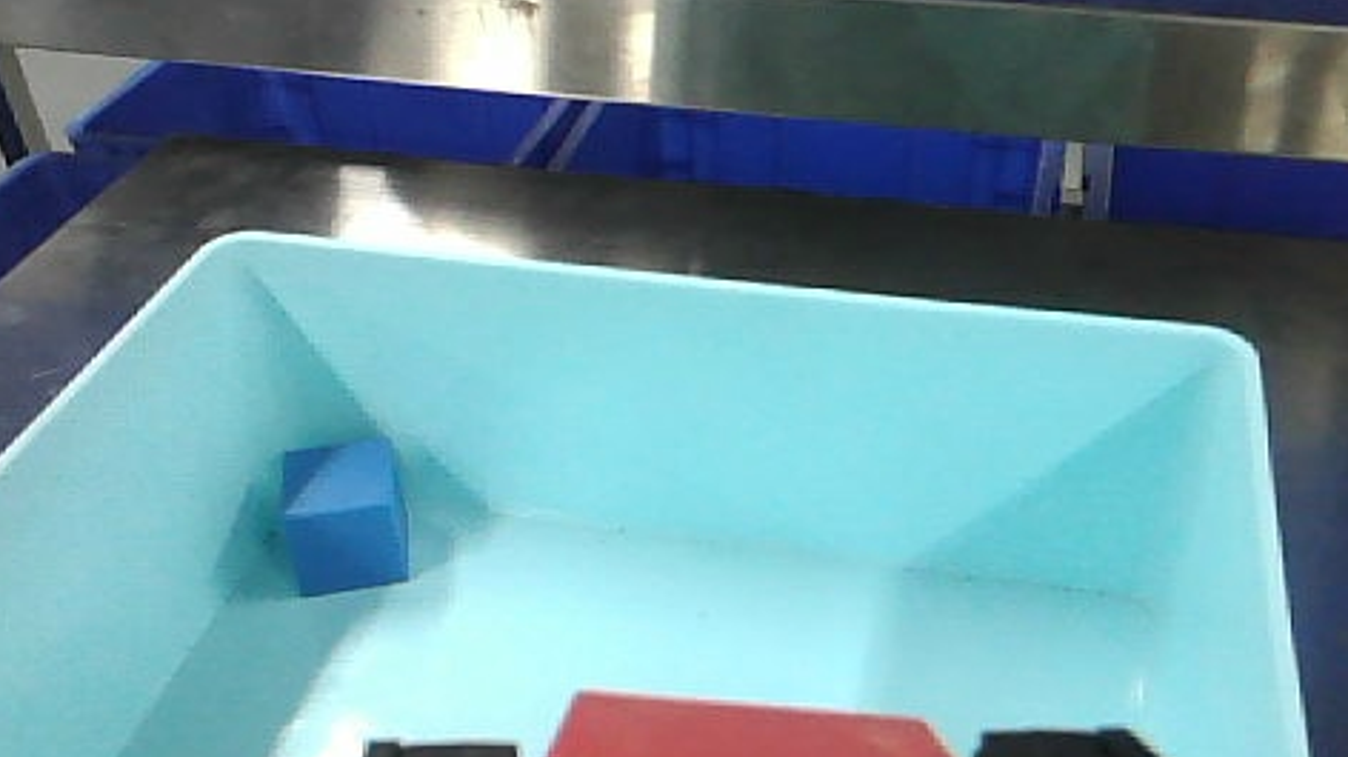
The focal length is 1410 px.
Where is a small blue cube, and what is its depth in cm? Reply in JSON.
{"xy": [338, 507], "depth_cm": 44.0}
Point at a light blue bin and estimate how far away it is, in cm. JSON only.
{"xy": [975, 521], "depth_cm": 44.9}
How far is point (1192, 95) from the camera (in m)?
0.585
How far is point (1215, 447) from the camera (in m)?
0.397
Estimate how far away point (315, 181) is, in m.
0.683
